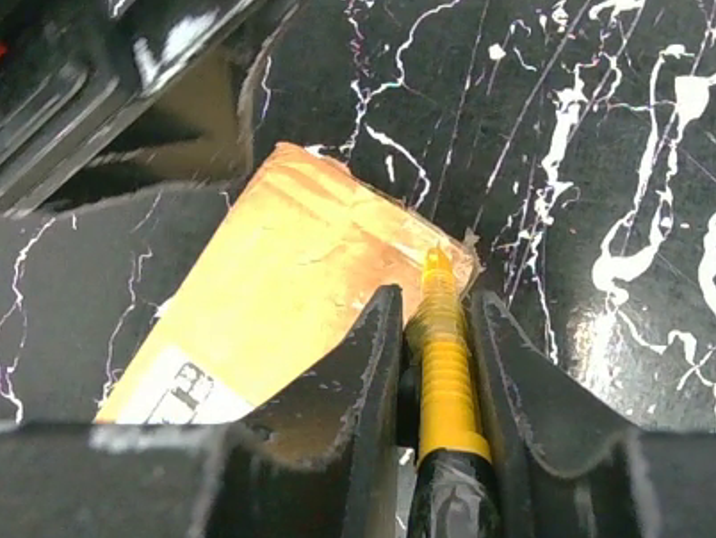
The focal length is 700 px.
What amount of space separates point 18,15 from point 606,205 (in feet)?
0.67

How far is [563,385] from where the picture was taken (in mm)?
92

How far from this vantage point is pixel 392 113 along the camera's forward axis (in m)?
0.29

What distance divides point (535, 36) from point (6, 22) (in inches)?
7.65

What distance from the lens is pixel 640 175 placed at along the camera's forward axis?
263 mm

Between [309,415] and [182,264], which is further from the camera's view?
[182,264]

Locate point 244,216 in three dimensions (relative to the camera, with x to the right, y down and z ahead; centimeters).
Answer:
(-3.4, -1.6, 22.0)

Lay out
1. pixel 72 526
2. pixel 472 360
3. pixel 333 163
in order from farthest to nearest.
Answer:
pixel 333 163, pixel 472 360, pixel 72 526

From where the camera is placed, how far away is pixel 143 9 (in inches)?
5.60

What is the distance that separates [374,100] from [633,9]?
0.370ft

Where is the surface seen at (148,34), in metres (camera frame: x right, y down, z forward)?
(-0.041, -0.047, 0.141)

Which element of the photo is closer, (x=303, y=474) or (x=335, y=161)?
(x=303, y=474)

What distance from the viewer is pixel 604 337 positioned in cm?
26.3

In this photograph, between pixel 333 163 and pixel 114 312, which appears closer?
pixel 333 163

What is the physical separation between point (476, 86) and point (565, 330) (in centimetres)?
10.5

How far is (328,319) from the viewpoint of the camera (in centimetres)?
21.2

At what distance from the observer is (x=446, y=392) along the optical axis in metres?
0.11

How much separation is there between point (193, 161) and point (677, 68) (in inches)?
7.48

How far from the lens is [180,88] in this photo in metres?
0.17

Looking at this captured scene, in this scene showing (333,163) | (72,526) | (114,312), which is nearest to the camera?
(72,526)

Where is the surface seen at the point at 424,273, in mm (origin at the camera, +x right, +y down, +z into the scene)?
(17, 1, 171)

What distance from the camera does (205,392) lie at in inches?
8.65

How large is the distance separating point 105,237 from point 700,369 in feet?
0.82
